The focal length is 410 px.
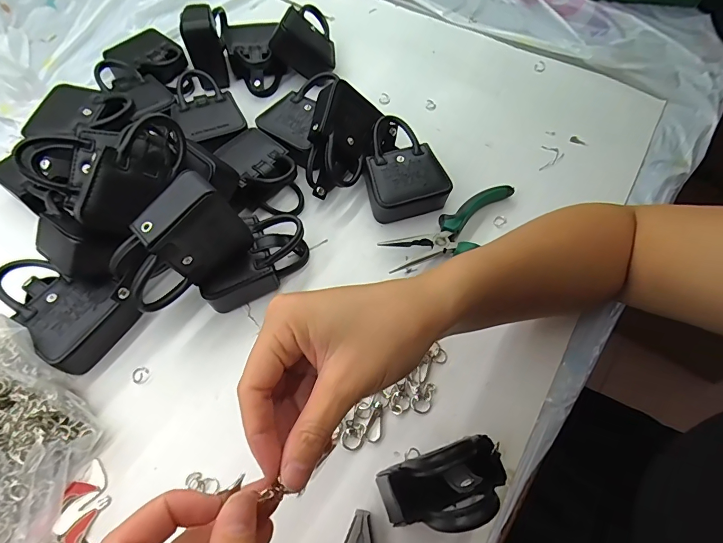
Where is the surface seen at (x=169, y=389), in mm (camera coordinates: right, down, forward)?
(-156, 96, 331)

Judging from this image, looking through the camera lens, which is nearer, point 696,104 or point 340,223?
point 340,223

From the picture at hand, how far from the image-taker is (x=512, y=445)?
309 mm

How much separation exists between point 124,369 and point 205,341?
0.210 ft

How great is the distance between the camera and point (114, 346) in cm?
34.2

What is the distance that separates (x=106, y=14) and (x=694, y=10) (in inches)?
33.72

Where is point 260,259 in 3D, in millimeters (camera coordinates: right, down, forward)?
(-86, -11, 350)

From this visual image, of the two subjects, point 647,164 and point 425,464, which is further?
point 647,164

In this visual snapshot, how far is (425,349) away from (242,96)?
0.430m

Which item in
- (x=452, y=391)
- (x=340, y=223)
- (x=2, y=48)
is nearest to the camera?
(x=452, y=391)

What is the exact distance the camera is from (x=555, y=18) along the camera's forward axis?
571 millimetres

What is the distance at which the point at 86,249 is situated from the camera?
312mm

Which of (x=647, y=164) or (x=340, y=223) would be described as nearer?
(x=340, y=223)

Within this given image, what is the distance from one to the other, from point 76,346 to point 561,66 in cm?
62.2

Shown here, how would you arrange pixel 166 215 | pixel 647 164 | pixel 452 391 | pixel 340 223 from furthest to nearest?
pixel 647 164
pixel 340 223
pixel 452 391
pixel 166 215

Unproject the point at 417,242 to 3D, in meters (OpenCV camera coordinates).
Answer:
(0.053, -0.027, 0.385)

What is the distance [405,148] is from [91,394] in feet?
1.146

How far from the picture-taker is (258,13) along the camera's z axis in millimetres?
575

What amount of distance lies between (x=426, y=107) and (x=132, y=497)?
1.575 feet

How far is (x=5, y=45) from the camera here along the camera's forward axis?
1.692 feet

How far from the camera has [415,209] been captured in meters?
0.398

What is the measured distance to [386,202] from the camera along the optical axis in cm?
38.2

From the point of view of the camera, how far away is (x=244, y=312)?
1.190 feet
